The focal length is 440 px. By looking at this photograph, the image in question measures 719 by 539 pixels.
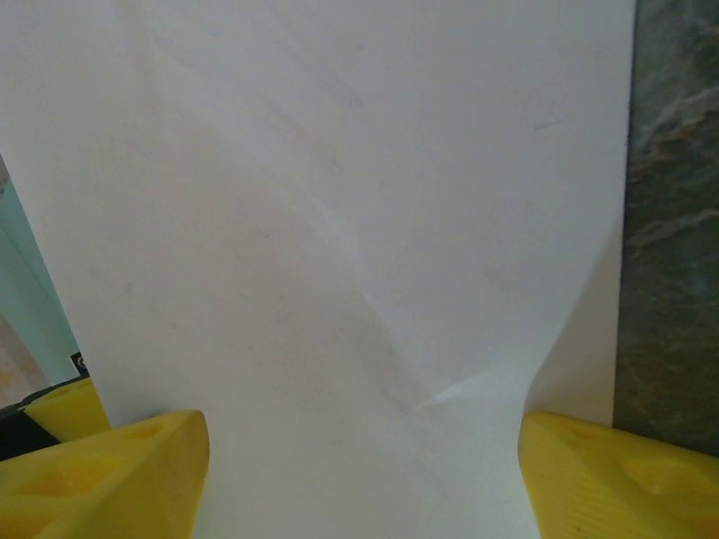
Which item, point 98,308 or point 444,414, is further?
point 98,308

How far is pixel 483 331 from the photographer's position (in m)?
0.087

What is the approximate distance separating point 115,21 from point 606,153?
0.124m

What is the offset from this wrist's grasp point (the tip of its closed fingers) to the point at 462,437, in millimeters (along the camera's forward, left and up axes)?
(9, -23, -5)

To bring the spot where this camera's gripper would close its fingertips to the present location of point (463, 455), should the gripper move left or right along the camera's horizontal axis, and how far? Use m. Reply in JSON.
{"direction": "right", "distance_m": 0.023}

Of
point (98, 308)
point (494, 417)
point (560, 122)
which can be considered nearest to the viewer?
point (560, 122)

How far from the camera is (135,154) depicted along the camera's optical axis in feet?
0.435

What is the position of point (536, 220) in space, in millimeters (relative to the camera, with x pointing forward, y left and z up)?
(71, -28, 7)

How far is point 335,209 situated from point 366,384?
4.8 cm

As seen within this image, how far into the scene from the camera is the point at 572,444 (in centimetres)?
7.4

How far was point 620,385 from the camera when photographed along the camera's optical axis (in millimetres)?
75

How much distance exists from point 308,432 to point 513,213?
0.331ft

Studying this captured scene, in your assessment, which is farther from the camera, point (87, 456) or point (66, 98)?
point (66, 98)

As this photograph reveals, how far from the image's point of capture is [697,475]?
0.065 metres

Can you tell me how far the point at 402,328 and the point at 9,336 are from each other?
647 mm

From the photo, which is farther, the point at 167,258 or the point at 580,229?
the point at 167,258

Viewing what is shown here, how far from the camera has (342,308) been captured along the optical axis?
110mm

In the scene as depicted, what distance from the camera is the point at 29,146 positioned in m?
0.149

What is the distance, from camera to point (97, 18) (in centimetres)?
11.9

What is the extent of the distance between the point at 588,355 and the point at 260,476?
5.28 inches

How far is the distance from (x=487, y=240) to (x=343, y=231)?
3.4 centimetres

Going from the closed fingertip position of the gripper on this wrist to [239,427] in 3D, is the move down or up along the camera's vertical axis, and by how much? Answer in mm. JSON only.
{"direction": "down", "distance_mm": 24}

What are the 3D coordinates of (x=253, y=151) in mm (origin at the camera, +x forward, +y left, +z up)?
(107, 27, 28)

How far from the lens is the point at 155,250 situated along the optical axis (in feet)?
0.470

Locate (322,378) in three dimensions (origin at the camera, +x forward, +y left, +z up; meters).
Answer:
(0.127, 0.012, -0.033)

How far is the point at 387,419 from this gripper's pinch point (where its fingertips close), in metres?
0.025

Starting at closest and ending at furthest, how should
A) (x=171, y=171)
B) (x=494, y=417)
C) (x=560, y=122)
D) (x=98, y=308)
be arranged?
(x=560, y=122) < (x=494, y=417) < (x=171, y=171) < (x=98, y=308)
